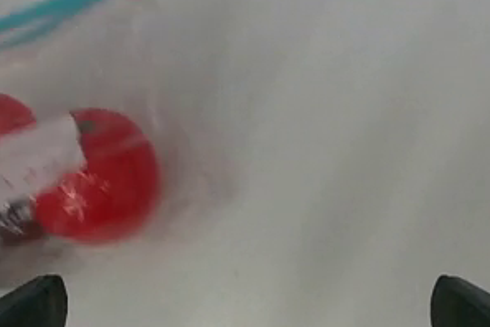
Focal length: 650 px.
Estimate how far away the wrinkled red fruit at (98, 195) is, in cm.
38.1
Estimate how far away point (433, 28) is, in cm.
38.3
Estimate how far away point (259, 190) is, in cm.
39.6
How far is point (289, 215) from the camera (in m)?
0.39
